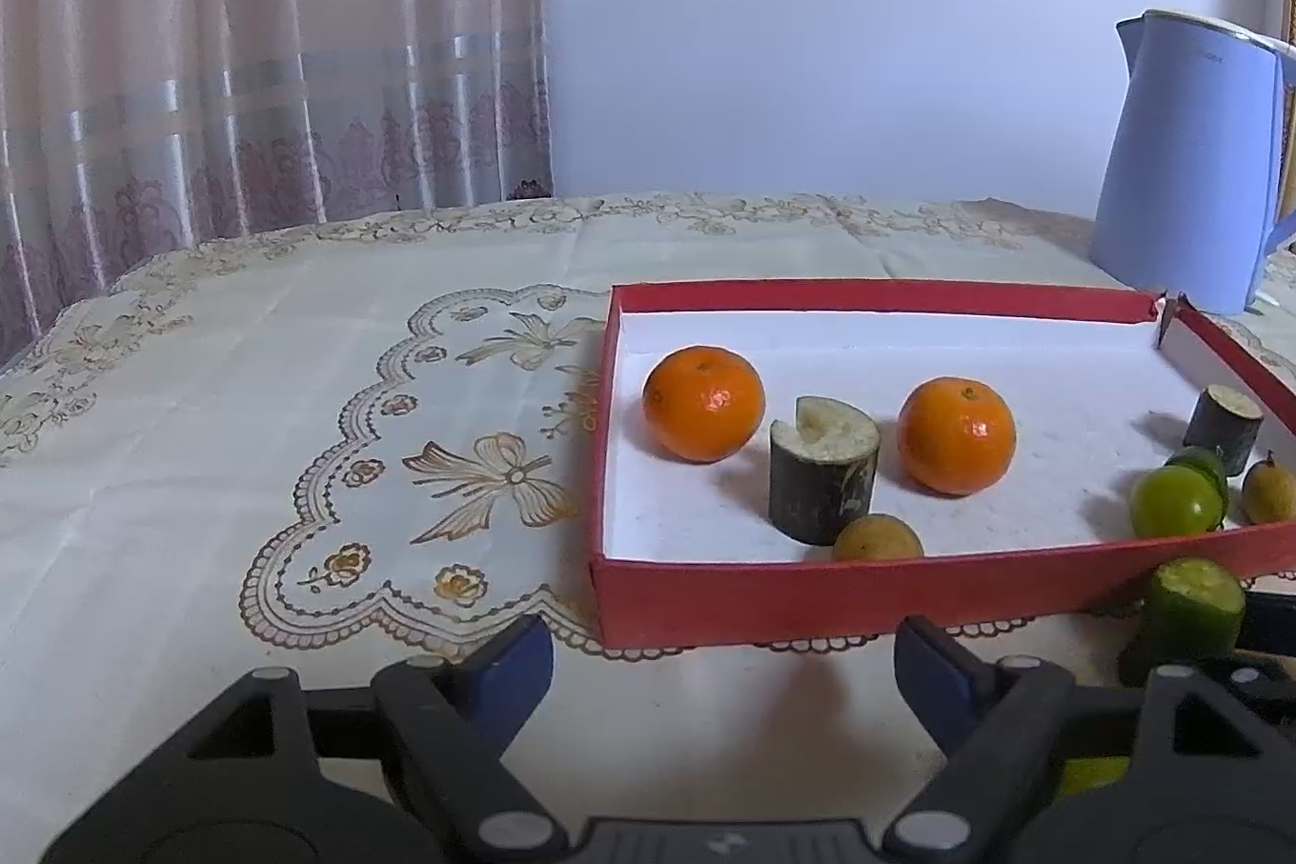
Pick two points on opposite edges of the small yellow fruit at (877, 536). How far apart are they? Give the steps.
Actual size ≈ 2.3 cm
Edges: (837, 537), (916, 536)
Size in the image = √((916 − 837)² + (537 − 536)²) = 79 px
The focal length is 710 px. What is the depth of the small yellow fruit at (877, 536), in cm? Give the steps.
Depth = focal length × actual size ÷ size in the image = 710 × 2.3 ÷ 79 = 20.7 cm
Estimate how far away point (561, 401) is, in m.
0.298
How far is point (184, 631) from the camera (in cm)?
17.5
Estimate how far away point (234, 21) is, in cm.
61.2
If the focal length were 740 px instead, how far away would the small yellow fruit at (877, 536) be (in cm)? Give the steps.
Depth = focal length × actual size ÷ size in the image = 740 × 2.3 ÷ 79 = 21.5 cm
